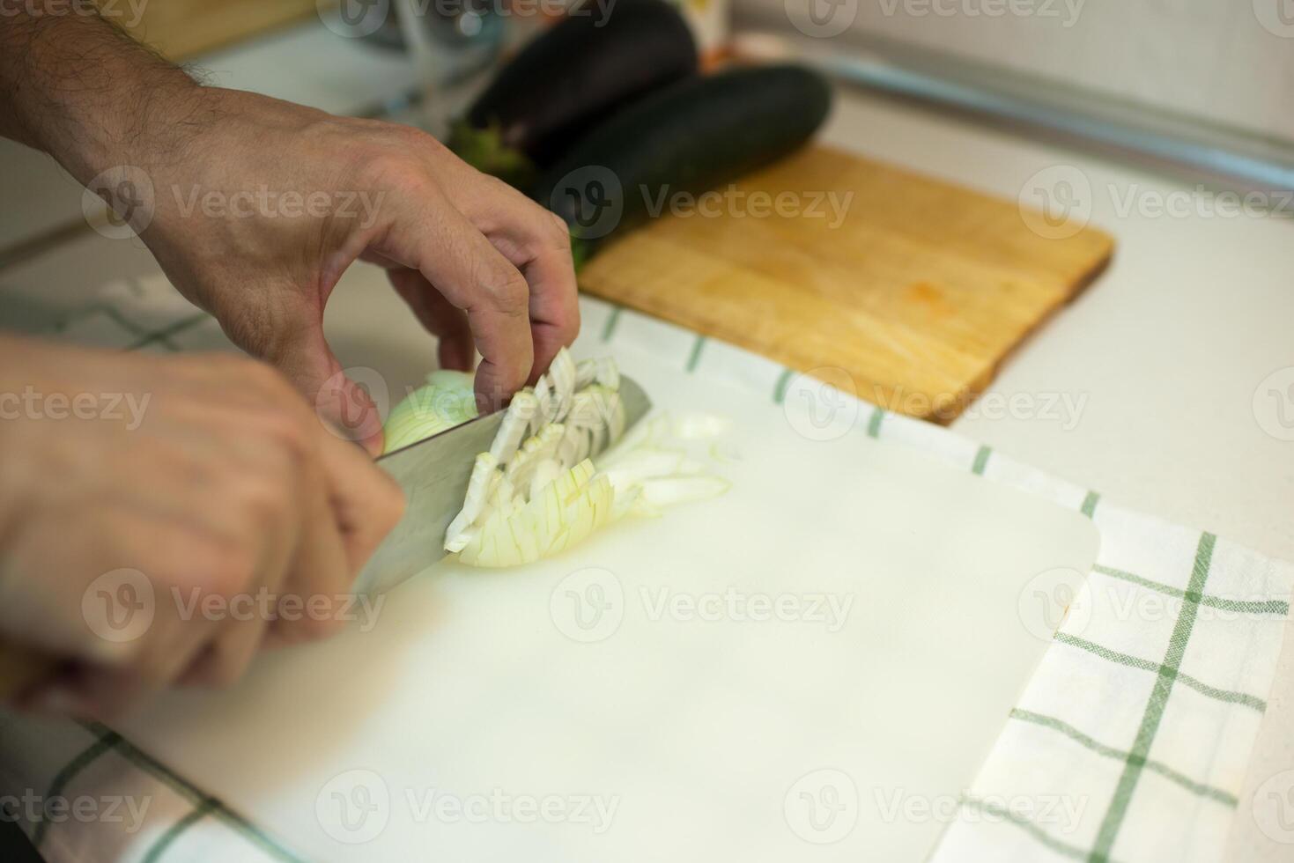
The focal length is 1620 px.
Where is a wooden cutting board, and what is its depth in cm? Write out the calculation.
Location: (860, 278)
Opposite edges: (592, 262), (1100, 270)
Size in pixels = √((1100 − 592)² + (270 − 262)²) = 508 px
Physical size ≈ 21.3 cm
Distance from the camera = focal length × physical size ÷ size in pixels = 1620 × 21.3 ÷ 508 = 67.9 cm
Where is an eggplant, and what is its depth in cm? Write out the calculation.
Location: (681, 148)
Opposite edges: (549, 207), (825, 80)
Size in pixels = √((825 − 549)² + (207 − 80)²) = 304 px
Physical size ≈ 13.6 cm
Distance from the camera = focal length × physical size ÷ size in pixels = 1620 × 13.6 ÷ 304 = 72.5 cm
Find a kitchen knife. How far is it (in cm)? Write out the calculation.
Location: (444, 492)
Opposite edges: (356, 579), (623, 375)
Size in pixels = √((623 − 356)² + (579 − 375)²) = 336 px
Physical size ≈ 11.0 cm
Distance from the camera = focal length × physical size ÷ size in pixels = 1620 × 11.0 ÷ 336 = 53.0 cm
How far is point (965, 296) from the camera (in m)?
0.666
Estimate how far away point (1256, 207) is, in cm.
74.0
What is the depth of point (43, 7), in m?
0.580
